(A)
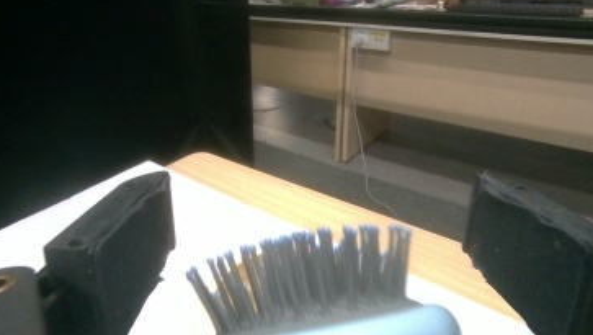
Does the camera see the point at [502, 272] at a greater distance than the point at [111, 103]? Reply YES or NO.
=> NO
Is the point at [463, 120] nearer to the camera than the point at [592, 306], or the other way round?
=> The point at [592, 306] is in front.
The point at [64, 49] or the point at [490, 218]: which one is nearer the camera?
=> It looks like the point at [490, 218] is nearer.
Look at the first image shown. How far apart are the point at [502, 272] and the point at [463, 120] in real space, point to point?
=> 157.6 centimetres
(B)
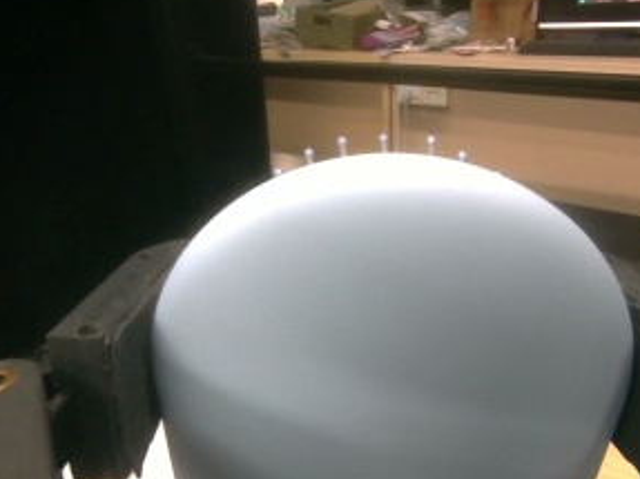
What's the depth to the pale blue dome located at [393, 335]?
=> It's about 6.7 centimetres away.
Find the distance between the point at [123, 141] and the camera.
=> About 134.3 centimetres.
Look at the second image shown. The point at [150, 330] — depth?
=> Estimated at 7.8 centimetres.
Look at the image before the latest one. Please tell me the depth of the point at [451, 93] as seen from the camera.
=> Close to 148.0 centimetres.
